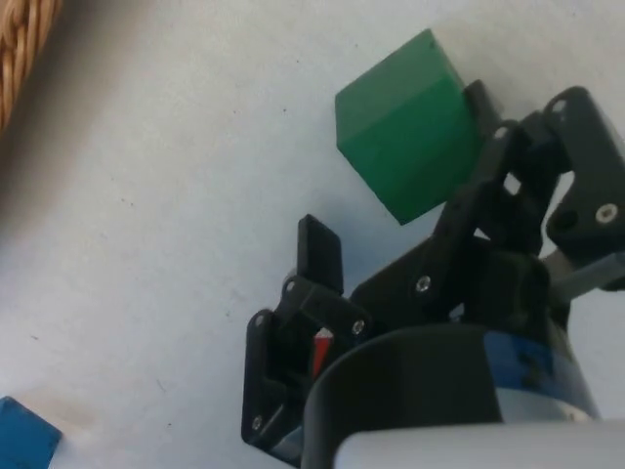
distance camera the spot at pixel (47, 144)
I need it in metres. Close to 0.29 m.
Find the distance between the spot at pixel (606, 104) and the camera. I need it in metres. Around 0.27 m.
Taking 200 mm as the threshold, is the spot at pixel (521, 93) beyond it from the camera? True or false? True.
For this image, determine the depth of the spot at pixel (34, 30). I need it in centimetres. The depth is 19 cm.
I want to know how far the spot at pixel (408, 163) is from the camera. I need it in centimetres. About 23 cm from the camera.
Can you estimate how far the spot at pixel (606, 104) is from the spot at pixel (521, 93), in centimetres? 4 cm
